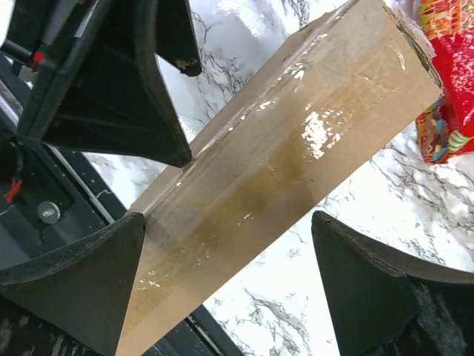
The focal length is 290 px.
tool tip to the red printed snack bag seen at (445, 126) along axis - 13 centimeters
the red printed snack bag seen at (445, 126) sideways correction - Right by 20 centimeters
